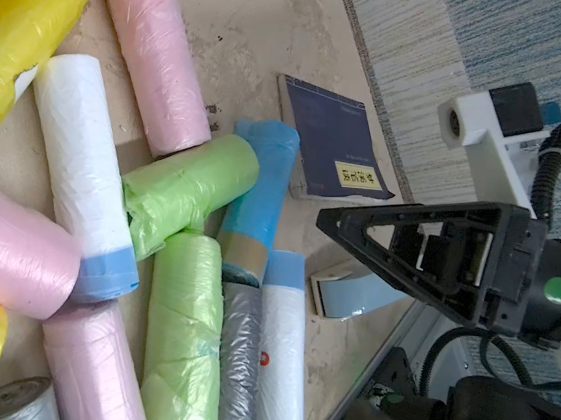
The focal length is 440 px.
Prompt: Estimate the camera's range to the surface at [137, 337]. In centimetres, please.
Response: Its depth is about 29.9 centimetres.

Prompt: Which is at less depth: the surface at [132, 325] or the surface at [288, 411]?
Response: The surface at [132, 325] is the nearer one.

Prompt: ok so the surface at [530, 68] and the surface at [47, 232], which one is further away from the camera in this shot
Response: That's the surface at [530, 68].

